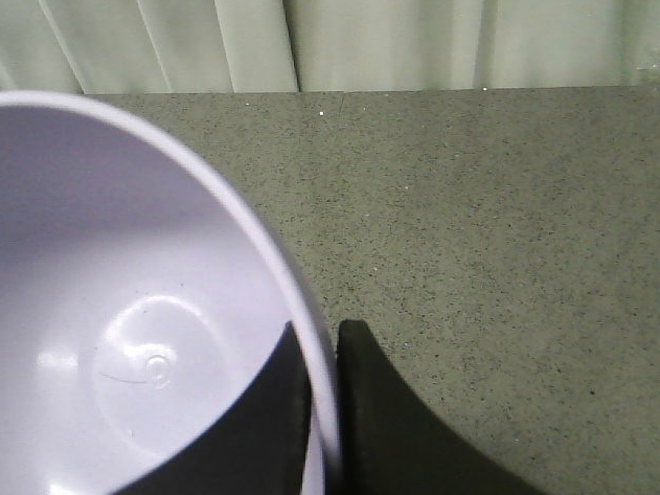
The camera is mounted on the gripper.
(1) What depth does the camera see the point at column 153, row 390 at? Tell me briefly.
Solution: The depth is 158 mm.
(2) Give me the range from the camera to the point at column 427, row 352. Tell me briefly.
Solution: Estimated at 443 mm.
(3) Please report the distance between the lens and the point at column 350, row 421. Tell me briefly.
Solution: The point at column 350, row 421 sits about 86 mm away.
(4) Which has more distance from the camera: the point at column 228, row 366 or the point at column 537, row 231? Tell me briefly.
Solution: the point at column 537, row 231
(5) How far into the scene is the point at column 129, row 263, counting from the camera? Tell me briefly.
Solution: Maybe 158 mm.
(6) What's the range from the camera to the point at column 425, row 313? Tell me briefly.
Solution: I'd say 468 mm.
